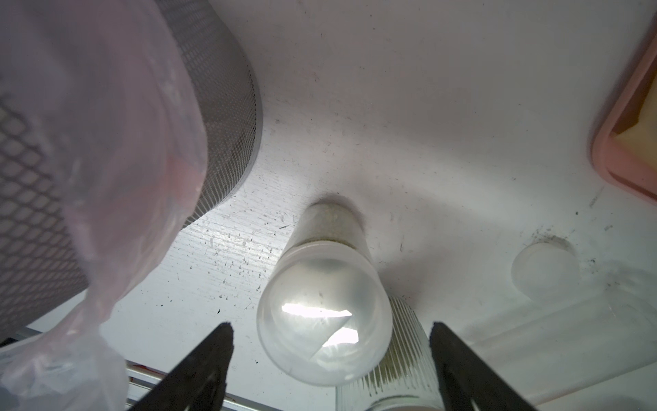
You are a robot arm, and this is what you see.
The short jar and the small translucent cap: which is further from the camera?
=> small translucent cap
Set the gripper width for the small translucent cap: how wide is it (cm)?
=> 6.7
